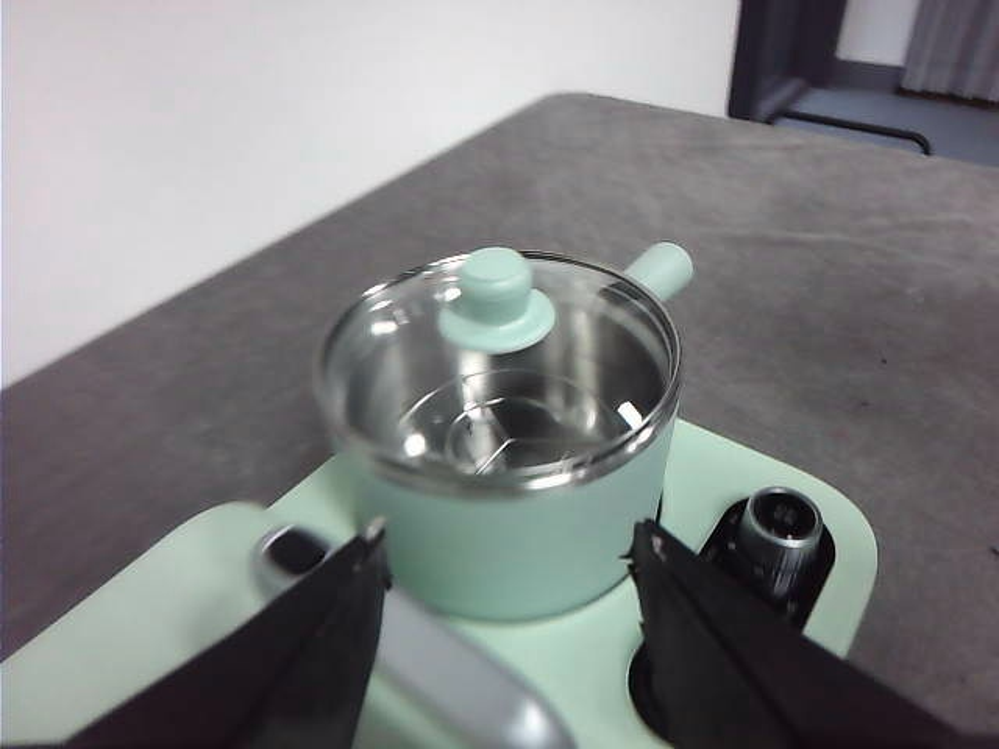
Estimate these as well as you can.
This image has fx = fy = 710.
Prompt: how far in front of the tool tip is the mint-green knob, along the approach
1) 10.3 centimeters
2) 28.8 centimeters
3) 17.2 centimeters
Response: 3

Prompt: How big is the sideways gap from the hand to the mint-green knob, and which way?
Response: 0.5 centimeters to the left

